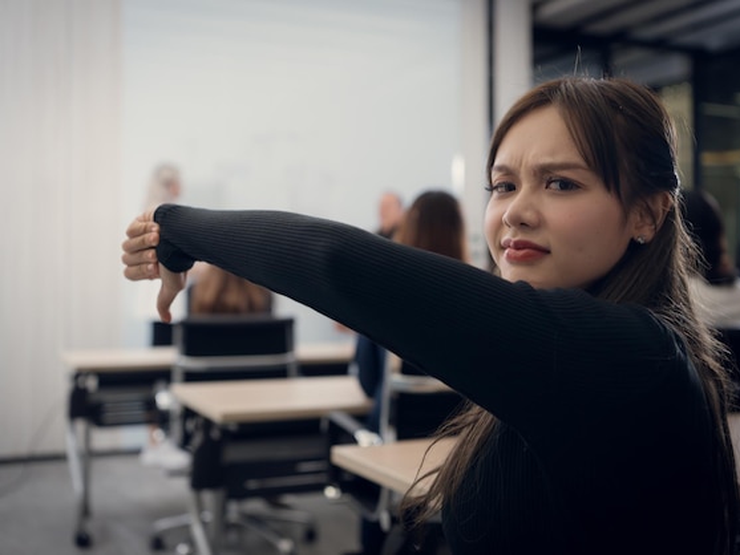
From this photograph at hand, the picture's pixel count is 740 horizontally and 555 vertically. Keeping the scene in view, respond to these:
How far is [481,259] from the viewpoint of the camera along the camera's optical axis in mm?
6543

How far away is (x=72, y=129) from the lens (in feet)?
17.4

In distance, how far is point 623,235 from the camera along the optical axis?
0.88 meters

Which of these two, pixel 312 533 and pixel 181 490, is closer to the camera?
pixel 312 533

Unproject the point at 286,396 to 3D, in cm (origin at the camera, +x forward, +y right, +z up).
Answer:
(272, -27, -39)

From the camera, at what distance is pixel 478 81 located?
655cm

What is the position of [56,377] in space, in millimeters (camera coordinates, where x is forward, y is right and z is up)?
(5276, -1984, -635)

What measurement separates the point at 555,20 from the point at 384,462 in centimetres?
588

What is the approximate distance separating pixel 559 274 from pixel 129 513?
3656 millimetres

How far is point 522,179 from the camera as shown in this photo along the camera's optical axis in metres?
0.88

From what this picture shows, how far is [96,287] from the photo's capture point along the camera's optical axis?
535 cm

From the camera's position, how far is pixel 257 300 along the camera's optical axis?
3.81 metres

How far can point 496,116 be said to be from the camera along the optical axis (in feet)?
21.7

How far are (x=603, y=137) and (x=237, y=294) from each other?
9.88 feet

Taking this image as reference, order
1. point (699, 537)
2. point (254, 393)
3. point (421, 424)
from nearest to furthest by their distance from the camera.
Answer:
point (699, 537) < point (421, 424) < point (254, 393)

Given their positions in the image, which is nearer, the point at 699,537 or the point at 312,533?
the point at 699,537

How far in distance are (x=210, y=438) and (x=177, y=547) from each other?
3.42ft

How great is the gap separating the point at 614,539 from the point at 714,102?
23.6 feet

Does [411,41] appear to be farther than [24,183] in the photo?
Yes

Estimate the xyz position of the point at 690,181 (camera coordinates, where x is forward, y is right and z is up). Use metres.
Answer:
(7.34, 2.80, 0.84)

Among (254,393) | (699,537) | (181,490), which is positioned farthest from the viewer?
(181,490)

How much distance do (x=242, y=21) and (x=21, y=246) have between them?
2113mm

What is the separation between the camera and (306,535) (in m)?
3.62
